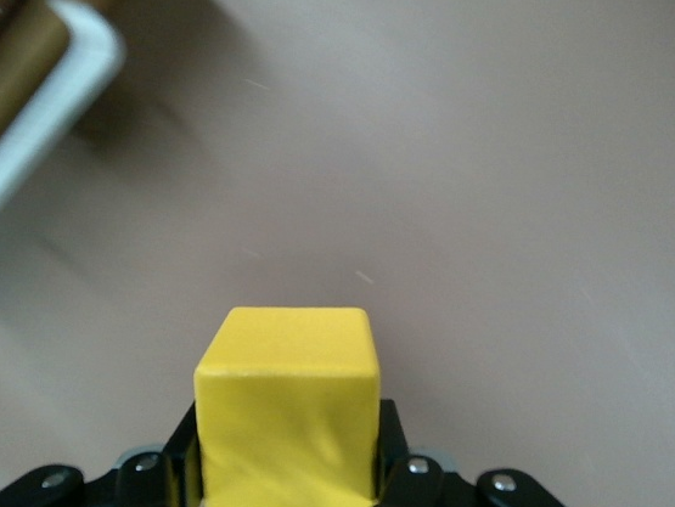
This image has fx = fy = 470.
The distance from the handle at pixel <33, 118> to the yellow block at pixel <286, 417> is 240 millimetres.
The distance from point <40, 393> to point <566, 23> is 580 millimetres.
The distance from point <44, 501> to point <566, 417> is 433 millimetres.
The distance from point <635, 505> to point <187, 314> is 449 millimetres.
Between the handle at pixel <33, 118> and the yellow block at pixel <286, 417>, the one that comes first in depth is the yellow block.
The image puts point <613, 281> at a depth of 405 millimetres.
